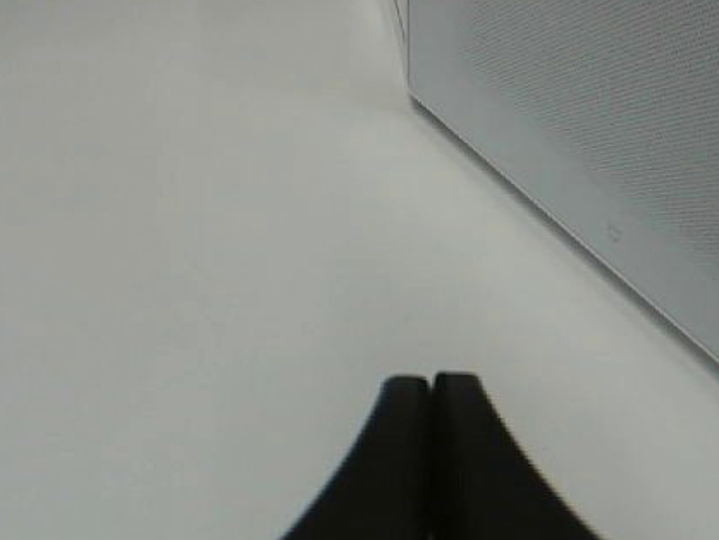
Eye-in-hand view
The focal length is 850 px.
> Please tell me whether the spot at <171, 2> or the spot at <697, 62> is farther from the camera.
spot at <171, 2>
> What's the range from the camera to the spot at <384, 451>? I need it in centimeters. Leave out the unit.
9.5
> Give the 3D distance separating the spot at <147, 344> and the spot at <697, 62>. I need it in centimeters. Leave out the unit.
28.7
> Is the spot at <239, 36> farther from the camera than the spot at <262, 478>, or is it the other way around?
spot at <239, 36>
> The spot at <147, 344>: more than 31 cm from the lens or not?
Yes
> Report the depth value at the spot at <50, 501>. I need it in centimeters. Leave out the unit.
38.8
